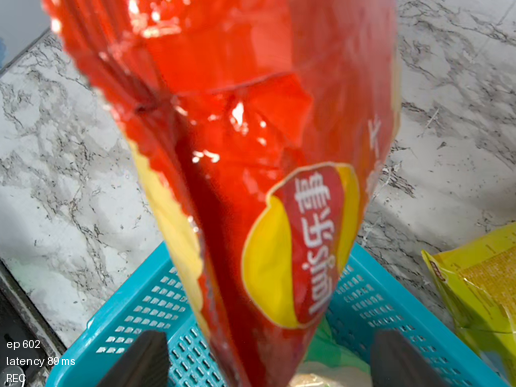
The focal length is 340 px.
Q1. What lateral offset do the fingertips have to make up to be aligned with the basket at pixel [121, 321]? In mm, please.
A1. 120 millimetres left

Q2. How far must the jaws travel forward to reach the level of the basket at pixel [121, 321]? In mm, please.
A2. 136 millimetres

